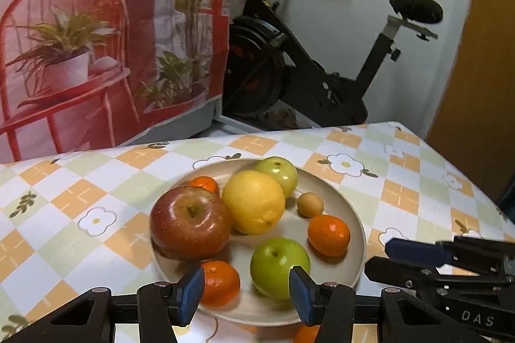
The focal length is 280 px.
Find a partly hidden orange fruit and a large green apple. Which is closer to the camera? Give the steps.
Partly hidden orange fruit: at (327, 232), depth: about 23.9 cm
Large green apple: at (273, 259), depth: about 19.9 cm
Comparison: 19.9 < 23.9
Closer: large green apple
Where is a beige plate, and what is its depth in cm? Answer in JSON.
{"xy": [252, 308], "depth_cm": 21.4}
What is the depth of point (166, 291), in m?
0.107
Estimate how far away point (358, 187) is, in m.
0.344
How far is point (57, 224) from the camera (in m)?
0.261
